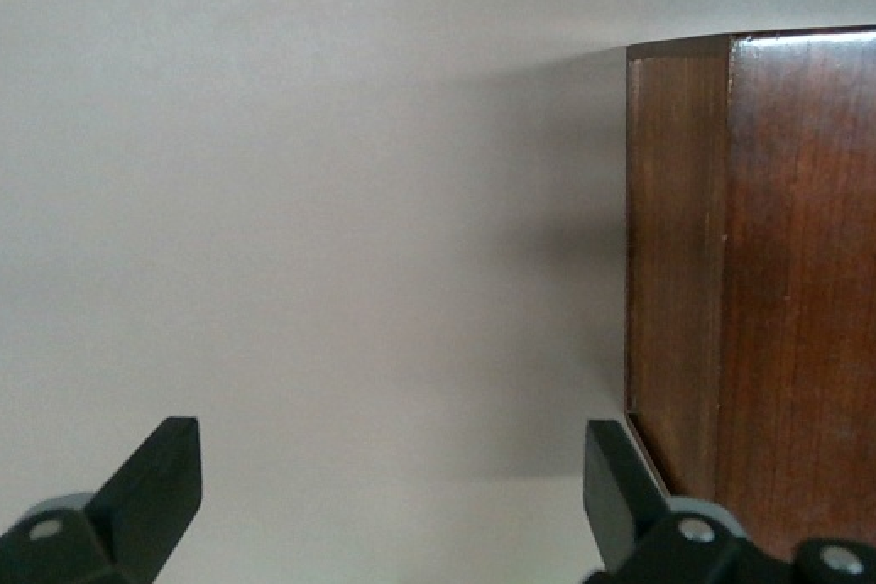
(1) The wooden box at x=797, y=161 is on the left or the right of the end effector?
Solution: Right, that's it.
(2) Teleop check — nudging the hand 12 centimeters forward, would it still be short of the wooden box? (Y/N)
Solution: Y
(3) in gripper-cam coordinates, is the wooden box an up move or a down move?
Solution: Up, in the image.
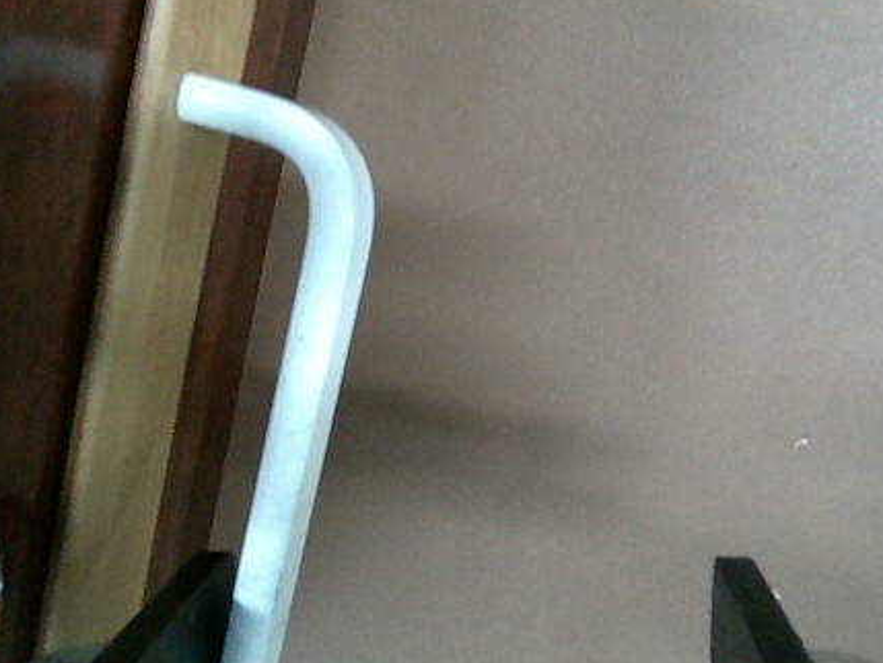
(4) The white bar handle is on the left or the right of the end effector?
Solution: Left, that's it.
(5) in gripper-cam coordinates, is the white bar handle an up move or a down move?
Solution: Up, in the image.
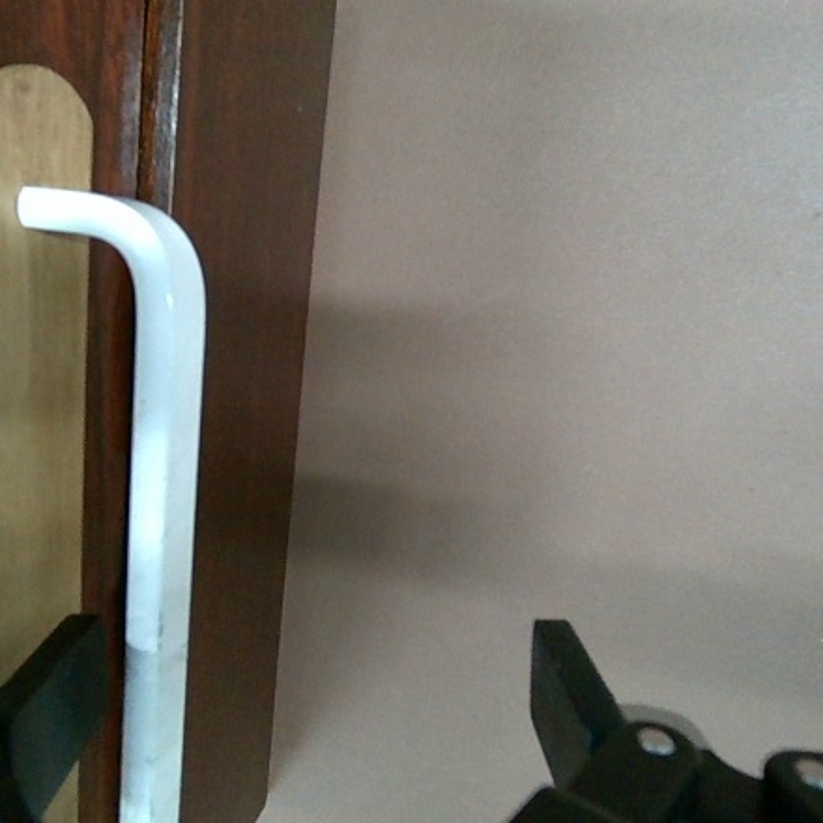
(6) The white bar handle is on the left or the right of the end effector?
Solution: Left, that's it.
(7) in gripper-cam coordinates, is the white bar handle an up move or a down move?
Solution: Up, in the image.
